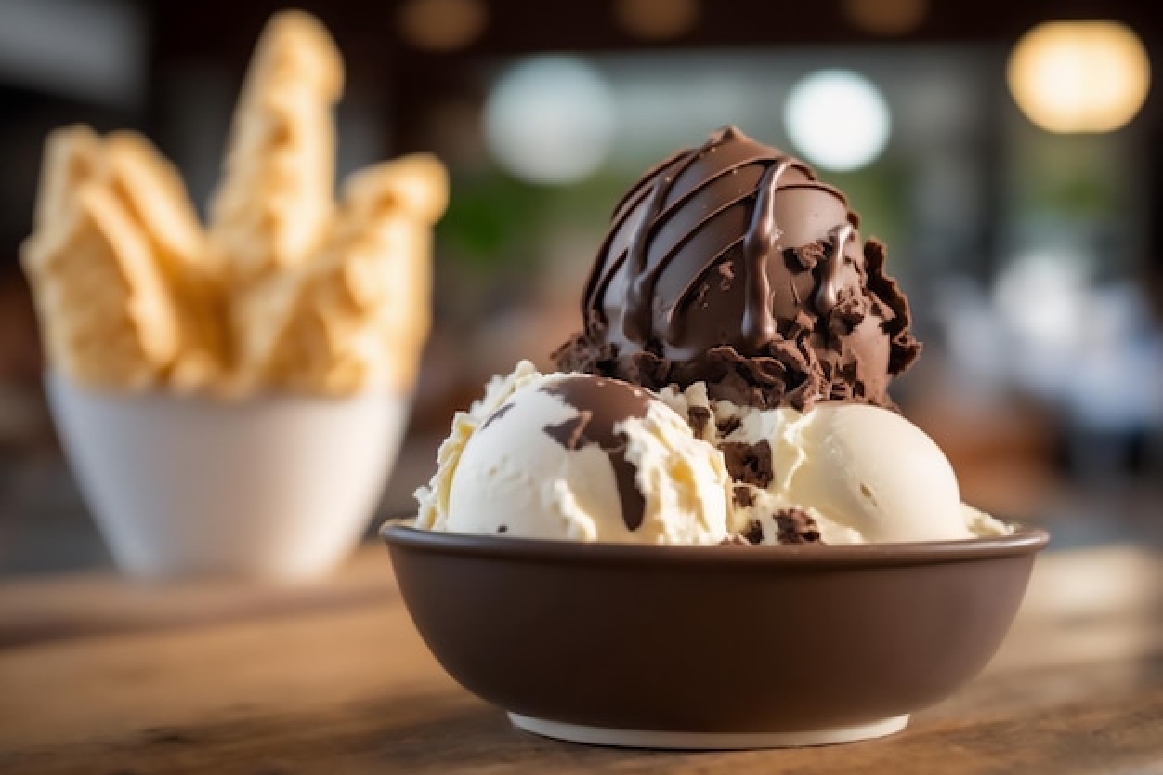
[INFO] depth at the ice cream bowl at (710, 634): 449 millimeters.
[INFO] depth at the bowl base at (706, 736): 465 millimeters.
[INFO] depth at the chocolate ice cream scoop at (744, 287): 501 millimeters.
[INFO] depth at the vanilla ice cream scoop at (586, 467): 463 millimeters.
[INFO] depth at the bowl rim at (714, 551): 444 millimeters.
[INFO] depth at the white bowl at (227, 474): 735 millimeters.
